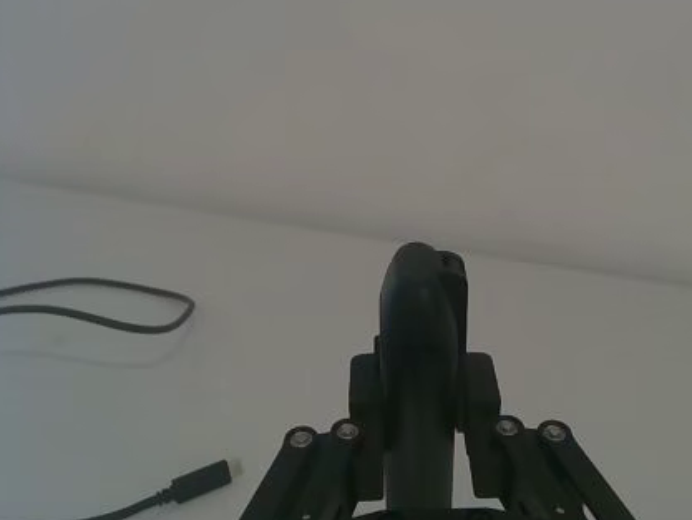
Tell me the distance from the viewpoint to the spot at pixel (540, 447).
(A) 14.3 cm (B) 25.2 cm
A
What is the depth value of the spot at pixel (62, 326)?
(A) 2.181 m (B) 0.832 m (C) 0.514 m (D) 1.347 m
C
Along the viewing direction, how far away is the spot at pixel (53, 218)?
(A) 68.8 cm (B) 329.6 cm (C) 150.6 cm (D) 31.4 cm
A
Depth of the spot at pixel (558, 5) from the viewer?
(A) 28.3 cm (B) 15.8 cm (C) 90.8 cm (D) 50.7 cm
D
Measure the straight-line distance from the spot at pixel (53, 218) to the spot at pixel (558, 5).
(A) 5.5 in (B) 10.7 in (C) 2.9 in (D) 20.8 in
D
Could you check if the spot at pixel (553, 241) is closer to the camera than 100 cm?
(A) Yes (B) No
A
